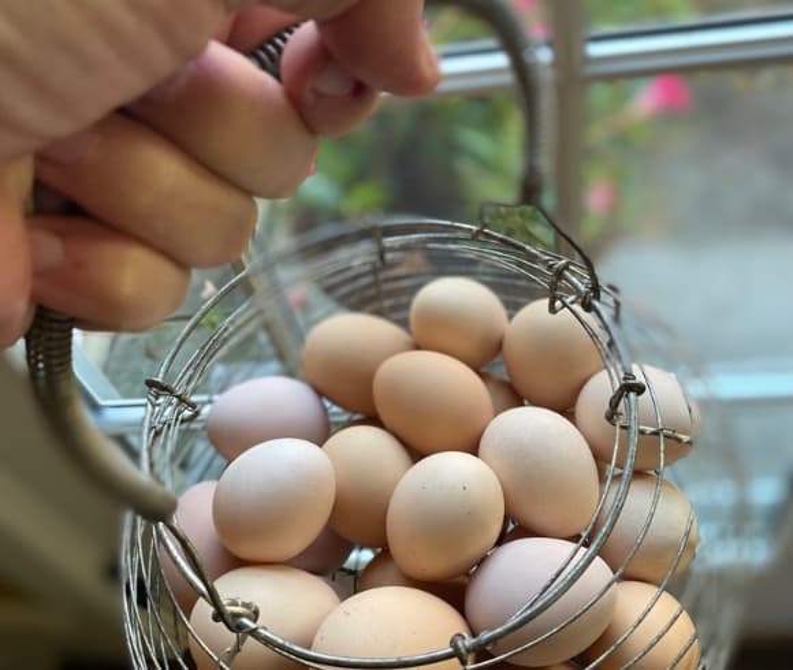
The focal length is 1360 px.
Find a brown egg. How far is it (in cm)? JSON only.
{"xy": [200, 540], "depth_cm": 53.3}
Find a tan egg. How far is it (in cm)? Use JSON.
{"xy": [542, 471], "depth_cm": 51.6}
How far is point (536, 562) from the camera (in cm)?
49.9
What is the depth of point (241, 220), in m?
0.469
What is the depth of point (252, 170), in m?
0.462
